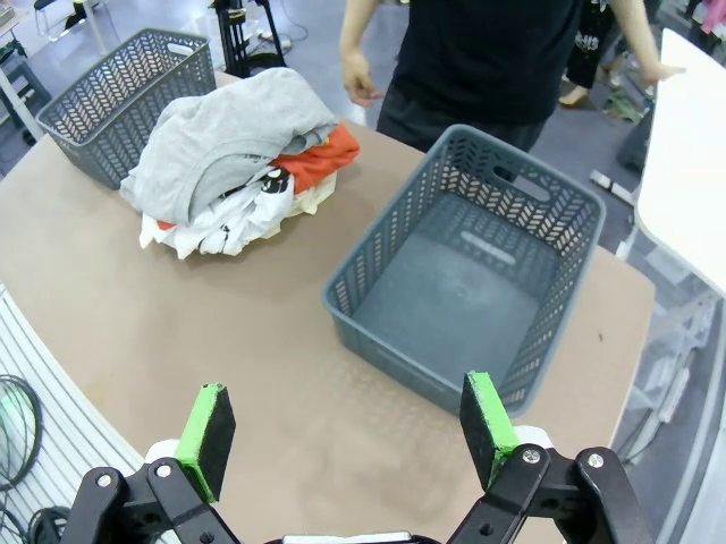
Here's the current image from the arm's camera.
Where along the depth axis is pixel x=284, y=414, counting from the camera? Answer: It's about 457 mm away.
the depth at pixel x=486, y=234? Answer: Somewhere near 563 mm.
Taking depth into account, what's the distance between pixel x=261, y=409 and pixel x=319, y=320? Answer: Somewhere around 131 mm.
What distance separates pixel x=669, y=59 from the camera? Answer: 884 mm from the camera.
